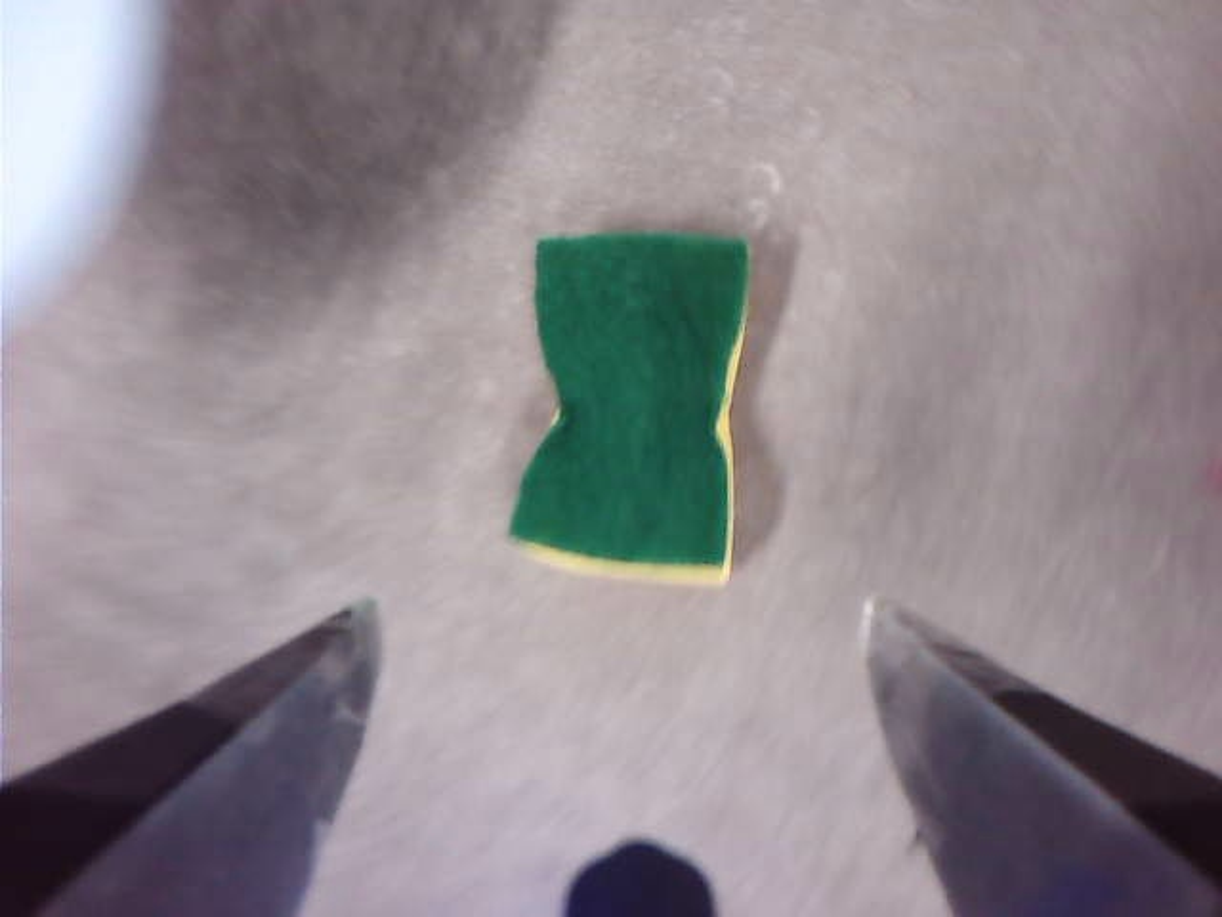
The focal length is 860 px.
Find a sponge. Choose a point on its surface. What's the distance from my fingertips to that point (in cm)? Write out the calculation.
Where the fingertips would meet: pixel (625, 622), depth ≈ 13.4 cm
Sponge: pixel (636, 402), depth ≈ 25.6 cm
Forward = object depth - fingertip depth = 25.6 - 13.4 = 12.2 cm
Right of the fingertips ≈ 0.3 cm
Down from the fingertips ≈ -4.2 cm
Total distance = √(forward² + right² + down²) = √(12.2² + 0.3² + (-4.2)²) = 12.9 cm
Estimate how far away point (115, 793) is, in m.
0.08
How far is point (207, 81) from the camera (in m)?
0.35
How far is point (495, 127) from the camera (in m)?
0.32
